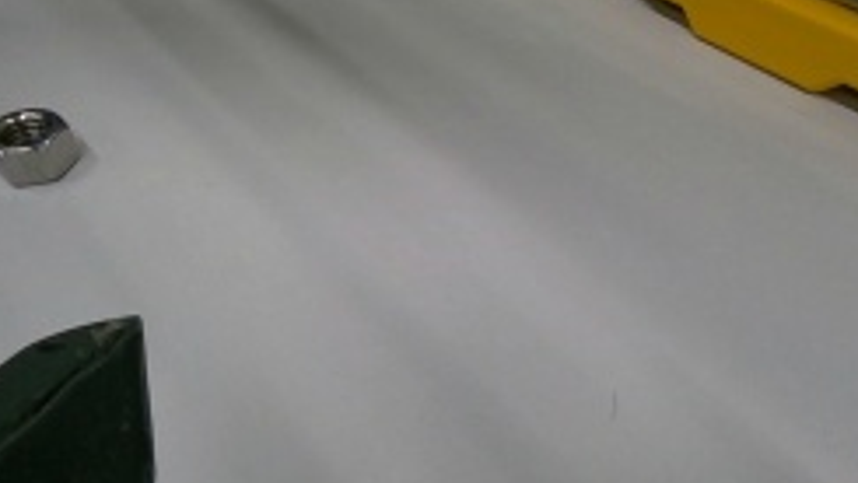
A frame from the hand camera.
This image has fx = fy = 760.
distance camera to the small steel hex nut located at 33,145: 21.0cm
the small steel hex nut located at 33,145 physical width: 2.3cm
